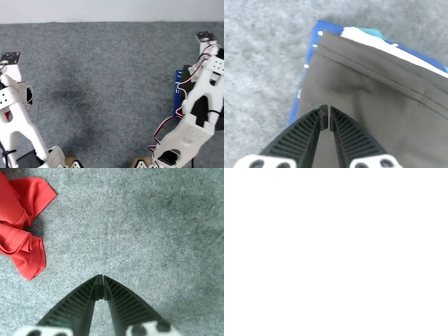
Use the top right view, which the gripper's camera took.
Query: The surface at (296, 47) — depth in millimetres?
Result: approximately 185 mm
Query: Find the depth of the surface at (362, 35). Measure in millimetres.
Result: approximately 142 mm
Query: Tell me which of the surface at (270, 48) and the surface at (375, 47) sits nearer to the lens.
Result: the surface at (375, 47)
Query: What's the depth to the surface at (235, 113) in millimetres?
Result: approximately 198 mm
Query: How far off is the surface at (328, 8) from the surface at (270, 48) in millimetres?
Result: approximately 81 mm
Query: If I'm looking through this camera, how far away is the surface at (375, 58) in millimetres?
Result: approximately 144 mm
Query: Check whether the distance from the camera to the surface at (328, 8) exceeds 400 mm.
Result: nope
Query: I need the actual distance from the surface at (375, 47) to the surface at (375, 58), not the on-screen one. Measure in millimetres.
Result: approximately 10 mm
